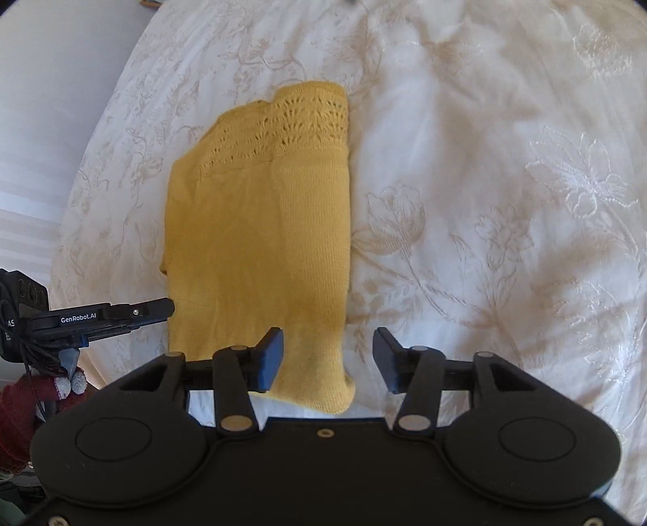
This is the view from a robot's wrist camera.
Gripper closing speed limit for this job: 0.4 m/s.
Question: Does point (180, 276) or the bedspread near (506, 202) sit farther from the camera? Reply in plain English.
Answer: Of point (180, 276) and the bedspread near (506, 202), the one sitting further away is point (180, 276).

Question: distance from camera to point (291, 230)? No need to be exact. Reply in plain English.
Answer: In this image, the depth of point (291, 230) is roughly 20 centimeters.

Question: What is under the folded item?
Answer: A cream floral fabric cover

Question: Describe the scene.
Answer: A folded yellow knitted garment lies on a pale, shiny fabric with a floral pattern. A black gripper with two fingers is in the foreground. At the left, another black gripper device reaches in, near a hand in a dark red glove.

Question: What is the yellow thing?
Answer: It is a folded piece of knitted fabric, likely a garment, with a lacy band along one edge.

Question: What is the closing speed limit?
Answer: The gripper closing speed limit is 0.4 m/s.

